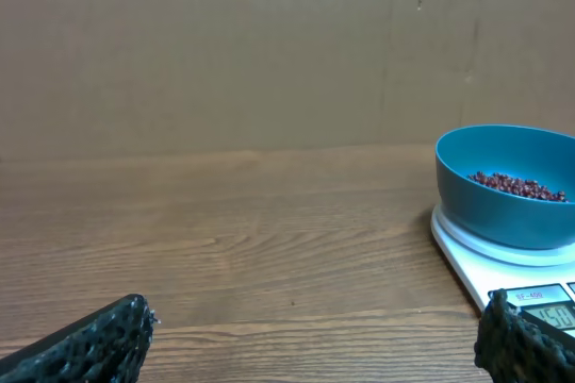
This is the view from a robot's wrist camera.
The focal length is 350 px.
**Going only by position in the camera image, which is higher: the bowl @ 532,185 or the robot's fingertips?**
the bowl @ 532,185

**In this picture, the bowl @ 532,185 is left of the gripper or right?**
right

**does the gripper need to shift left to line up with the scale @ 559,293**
no

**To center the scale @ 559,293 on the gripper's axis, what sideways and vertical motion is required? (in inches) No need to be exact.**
right: 8, down: 5

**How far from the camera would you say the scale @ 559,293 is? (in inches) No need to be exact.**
11

